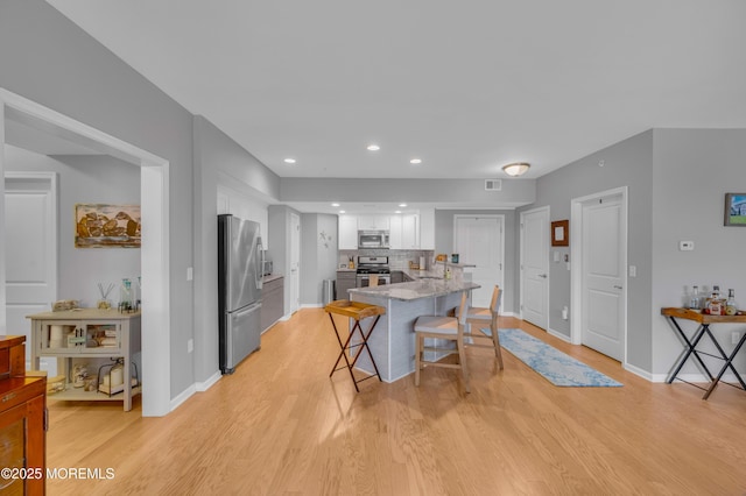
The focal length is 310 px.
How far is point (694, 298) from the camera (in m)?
3.195
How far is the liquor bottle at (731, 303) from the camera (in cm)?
298.6
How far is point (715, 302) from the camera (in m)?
2.992
